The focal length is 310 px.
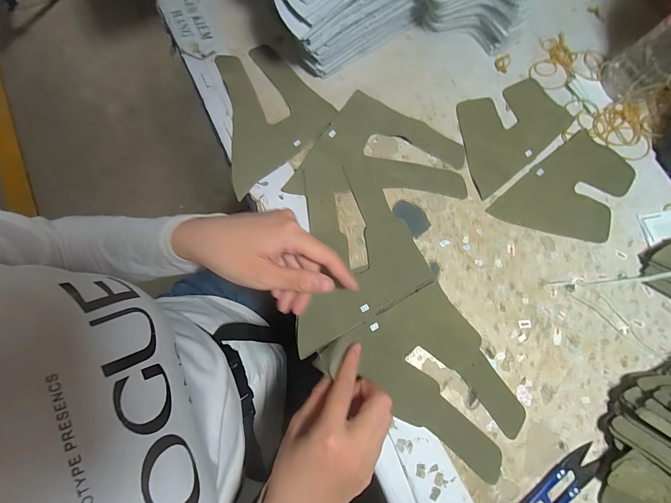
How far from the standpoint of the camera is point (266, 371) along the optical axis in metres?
0.386

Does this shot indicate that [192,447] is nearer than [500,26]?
Yes

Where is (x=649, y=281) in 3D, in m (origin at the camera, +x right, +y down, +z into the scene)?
(0.303, 0.029, 0.302)

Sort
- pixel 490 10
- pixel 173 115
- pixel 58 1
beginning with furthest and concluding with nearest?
pixel 58 1
pixel 173 115
pixel 490 10

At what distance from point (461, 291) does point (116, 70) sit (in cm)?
189.0

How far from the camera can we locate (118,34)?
155.0cm

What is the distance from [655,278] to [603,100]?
20.5 centimetres

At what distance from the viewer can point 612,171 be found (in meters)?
0.338

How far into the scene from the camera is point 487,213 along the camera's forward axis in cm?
33.1

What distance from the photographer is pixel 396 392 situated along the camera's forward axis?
284mm

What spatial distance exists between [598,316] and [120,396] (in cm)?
39.9

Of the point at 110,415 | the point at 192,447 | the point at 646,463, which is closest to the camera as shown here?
the point at 110,415

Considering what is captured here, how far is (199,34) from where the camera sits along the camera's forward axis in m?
0.397

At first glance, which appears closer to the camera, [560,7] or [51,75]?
[560,7]

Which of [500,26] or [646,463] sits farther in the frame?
[500,26]

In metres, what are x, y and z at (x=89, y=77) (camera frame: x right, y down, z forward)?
(-1.160, -0.819, 1.474)

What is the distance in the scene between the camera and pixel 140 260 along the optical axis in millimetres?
276

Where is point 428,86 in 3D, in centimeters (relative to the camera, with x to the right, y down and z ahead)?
(10.9, -19.3, 36.6)

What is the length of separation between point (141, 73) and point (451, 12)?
1.640 metres

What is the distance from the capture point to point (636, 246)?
0.320 metres

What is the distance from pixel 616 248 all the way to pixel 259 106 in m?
0.413

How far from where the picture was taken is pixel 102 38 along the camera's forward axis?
1547 millimetres

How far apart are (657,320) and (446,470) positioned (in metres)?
0.248
